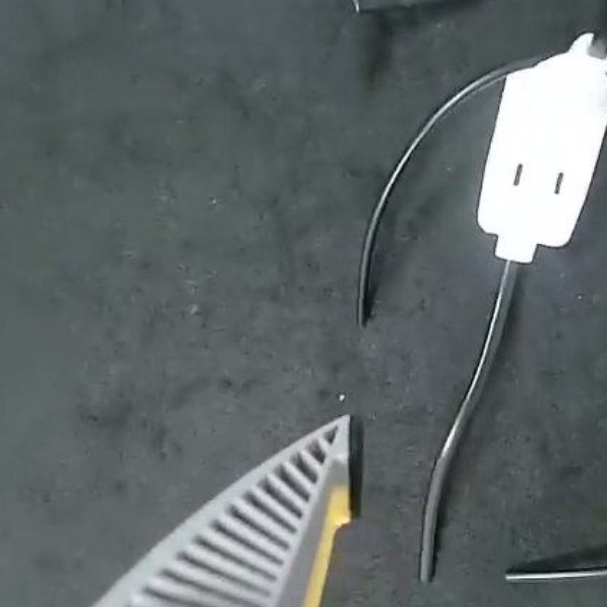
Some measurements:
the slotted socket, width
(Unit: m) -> 0.031 metres
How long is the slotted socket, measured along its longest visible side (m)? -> 0.063 metres
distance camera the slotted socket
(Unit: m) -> 0.185 metres
